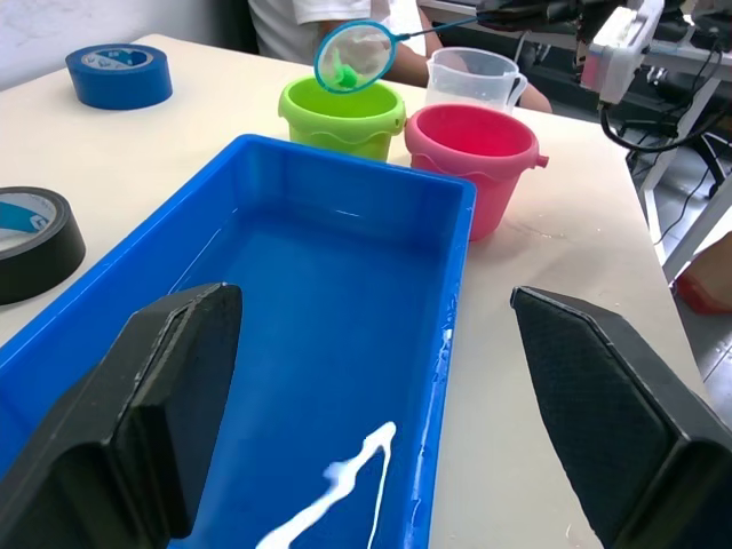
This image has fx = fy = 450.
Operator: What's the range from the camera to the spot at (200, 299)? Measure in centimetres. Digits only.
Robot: 7.7
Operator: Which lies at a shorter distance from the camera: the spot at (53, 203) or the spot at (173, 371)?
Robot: spot at (173, 371)
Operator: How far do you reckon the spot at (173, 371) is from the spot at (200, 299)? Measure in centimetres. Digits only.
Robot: 1.8
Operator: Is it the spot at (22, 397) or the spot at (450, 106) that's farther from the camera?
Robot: spot at (450, 106)
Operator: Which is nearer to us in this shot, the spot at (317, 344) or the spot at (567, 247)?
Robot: spot at (317, 344)
